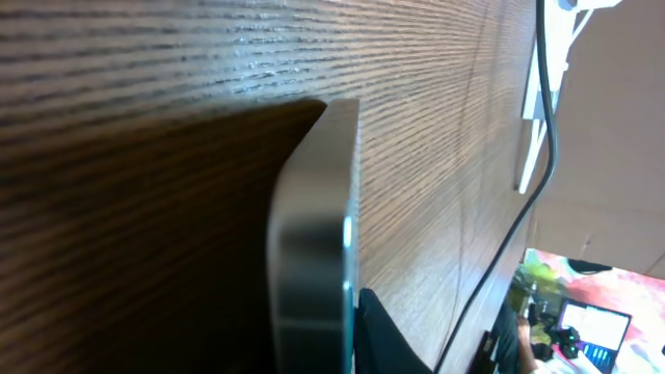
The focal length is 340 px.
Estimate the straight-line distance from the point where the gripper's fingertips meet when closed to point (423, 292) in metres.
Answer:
0.12

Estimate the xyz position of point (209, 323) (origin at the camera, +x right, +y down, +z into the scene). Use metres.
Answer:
(-0.027, 0.029, 0.072)

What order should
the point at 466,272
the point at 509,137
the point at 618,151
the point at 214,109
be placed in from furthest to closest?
the point at 618,151
the point at 509,137
the point at 466,272
the point at 214,109

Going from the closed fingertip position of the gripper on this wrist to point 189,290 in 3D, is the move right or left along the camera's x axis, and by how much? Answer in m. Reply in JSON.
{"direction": "left", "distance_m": 0.028}

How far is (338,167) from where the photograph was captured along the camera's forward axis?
0.06 meters

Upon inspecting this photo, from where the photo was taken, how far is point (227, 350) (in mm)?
78

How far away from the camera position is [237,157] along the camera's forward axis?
0.228 ft

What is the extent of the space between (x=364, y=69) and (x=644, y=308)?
2420 mm

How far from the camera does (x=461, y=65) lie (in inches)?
6.59

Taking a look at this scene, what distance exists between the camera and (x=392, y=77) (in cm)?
11.4

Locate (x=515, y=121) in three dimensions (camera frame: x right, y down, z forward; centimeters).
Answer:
(17.5, -6.4, 32.1)

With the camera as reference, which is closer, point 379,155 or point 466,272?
point 379,155

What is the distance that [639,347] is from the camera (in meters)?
1.81

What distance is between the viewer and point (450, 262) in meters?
0.23

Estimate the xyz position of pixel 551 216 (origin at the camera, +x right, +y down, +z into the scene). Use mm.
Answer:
(474, 63, 728)

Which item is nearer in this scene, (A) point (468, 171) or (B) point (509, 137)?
(A) point (468, 171)

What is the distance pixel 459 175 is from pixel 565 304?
7.440ft

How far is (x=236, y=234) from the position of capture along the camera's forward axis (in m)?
0.07

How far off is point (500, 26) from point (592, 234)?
683 mm

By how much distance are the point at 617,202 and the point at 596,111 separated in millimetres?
184

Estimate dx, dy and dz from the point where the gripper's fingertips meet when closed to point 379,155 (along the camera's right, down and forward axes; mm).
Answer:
(17, -45, 23)

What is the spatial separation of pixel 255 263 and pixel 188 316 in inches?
0.71

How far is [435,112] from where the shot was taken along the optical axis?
0.15 metres

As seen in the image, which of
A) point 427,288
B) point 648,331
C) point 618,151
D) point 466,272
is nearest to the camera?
point 427,288

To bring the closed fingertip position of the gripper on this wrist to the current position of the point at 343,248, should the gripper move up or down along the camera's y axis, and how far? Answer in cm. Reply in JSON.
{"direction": "up", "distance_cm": 2.5}

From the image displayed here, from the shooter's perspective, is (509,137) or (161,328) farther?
(509,137)

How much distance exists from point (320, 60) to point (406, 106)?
5.3 centimetres
